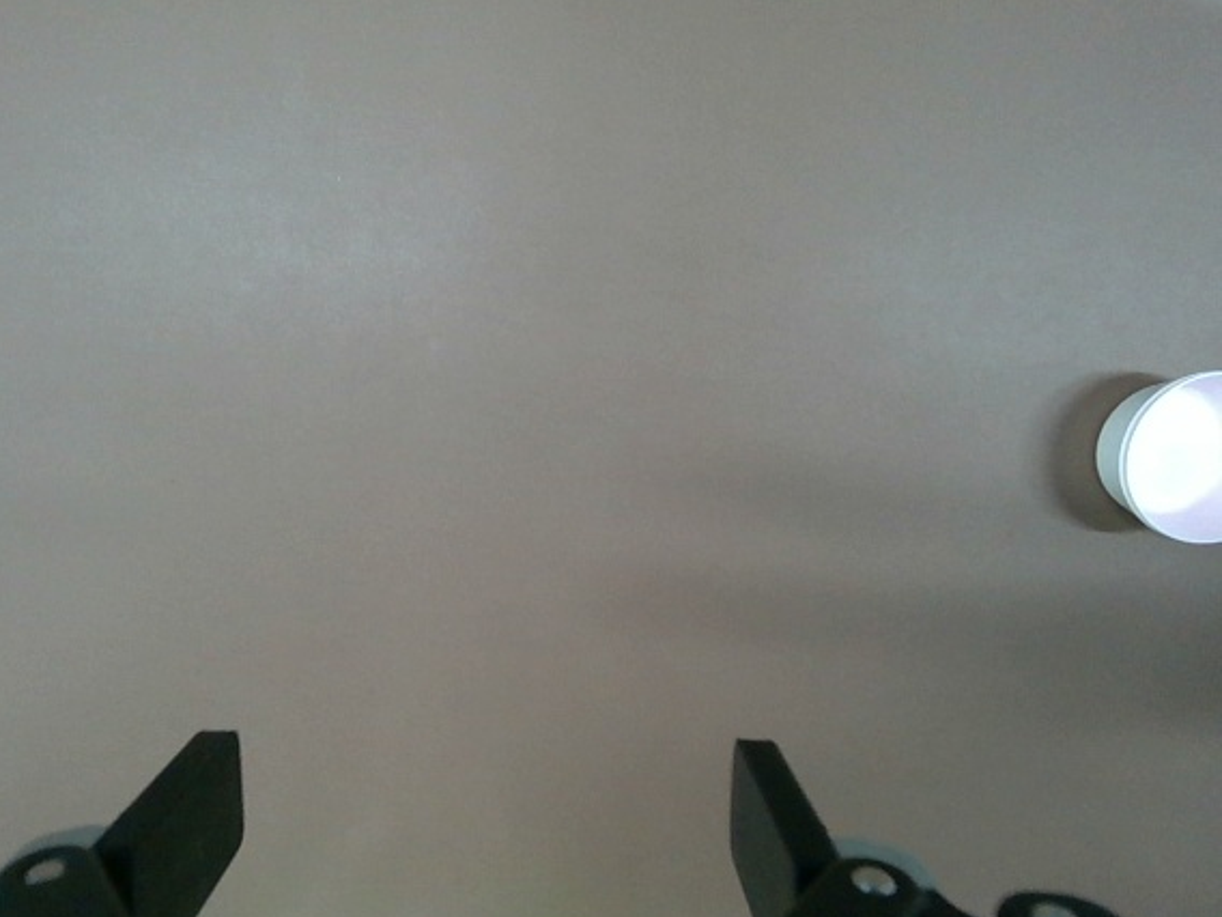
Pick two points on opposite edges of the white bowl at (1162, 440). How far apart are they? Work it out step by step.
Real size ≈ 10.1 cm
Edges: (1159, 386), (1159, 530)
Size in pixels = 530 - 386 = 144 px
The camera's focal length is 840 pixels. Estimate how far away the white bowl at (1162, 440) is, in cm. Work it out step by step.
Distance from the camera = focal length · real size / size in pixels = 840 · 10.1 / 144 = 58.9 cm
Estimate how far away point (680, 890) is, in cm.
67.5
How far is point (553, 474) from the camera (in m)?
0.63
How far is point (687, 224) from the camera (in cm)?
59.9
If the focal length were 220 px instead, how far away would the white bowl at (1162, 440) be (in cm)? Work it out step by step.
Distance from the camera = focal length · real size / size in pixels = 220 · 10.1 / 144 = 15.4 cm
